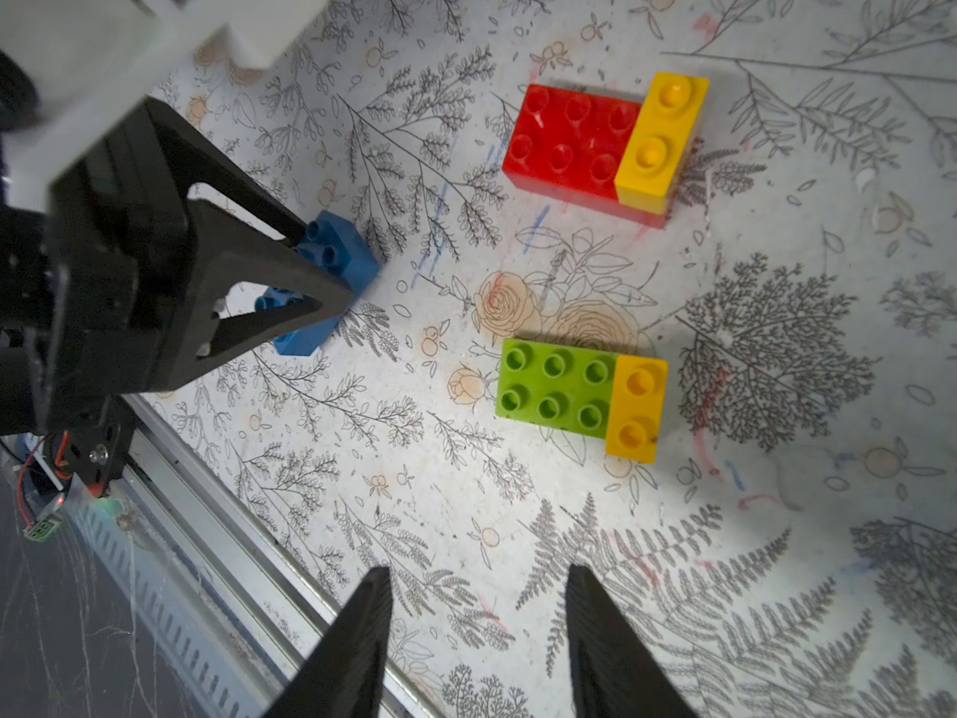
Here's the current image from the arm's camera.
Can I get the width of the yellow brick?
Answer: 1.6 cm
Find the distance between the bench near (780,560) and the camera.
a. 14.1 cm b. 4.3 cm c. 7.8 cm d. 2.4 cm
Answer: a
How far is the yellow brick near (637,408) located from the bench?
a. 14.2 cm b. 4.0 cm c. 26.6 cm d. 7.5 cm
Answer: d
